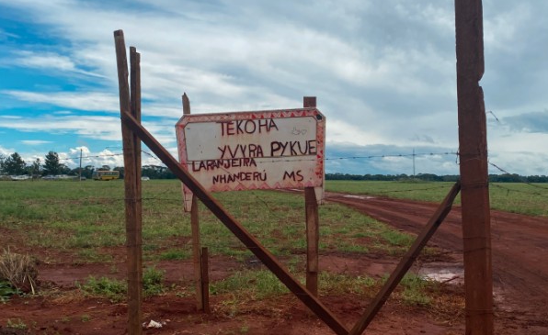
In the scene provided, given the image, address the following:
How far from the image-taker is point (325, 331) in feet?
19.4

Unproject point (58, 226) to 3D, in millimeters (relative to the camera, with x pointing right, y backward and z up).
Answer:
(-6515, -16468, -1777)

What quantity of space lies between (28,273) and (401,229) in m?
12.3

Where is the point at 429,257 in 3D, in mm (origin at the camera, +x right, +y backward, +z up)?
(3259, -11499, -1884)

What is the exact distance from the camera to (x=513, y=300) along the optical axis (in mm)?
7682

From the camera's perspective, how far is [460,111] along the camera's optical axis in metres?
3.48

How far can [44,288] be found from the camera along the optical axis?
7651 millimetres

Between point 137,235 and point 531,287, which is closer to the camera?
point 137,235

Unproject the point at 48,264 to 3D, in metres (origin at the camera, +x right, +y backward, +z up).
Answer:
(-4.24, -10.25, -1.83)

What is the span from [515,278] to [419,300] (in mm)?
2949

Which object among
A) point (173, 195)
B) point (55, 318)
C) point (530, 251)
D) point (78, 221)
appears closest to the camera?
point (55, 318)

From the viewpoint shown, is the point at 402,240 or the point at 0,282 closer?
the point at 0,282

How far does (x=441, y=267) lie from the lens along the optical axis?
1031 centimetres

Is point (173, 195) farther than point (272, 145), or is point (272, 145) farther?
point (173, 195)

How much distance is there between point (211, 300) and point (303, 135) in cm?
278

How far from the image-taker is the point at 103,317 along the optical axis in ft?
20.9

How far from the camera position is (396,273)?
392cm

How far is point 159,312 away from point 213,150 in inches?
88.9

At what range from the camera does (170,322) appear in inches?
242

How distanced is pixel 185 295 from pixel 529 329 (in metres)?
4.27

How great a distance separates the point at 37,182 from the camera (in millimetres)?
73287

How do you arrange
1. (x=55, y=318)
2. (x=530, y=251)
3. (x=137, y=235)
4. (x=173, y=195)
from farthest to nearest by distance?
(x=173, y=195)
(x=530, y=251)
(x=55, y=318)
(x=137, y=235)

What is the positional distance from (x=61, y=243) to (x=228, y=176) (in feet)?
29.3
